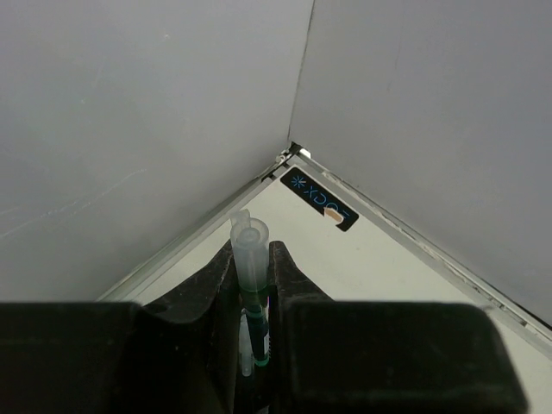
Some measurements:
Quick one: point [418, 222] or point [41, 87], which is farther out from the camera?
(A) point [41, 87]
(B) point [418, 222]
B

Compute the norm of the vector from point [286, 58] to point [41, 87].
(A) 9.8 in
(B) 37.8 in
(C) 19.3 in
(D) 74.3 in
A

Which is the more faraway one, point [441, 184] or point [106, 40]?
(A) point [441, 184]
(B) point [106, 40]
A

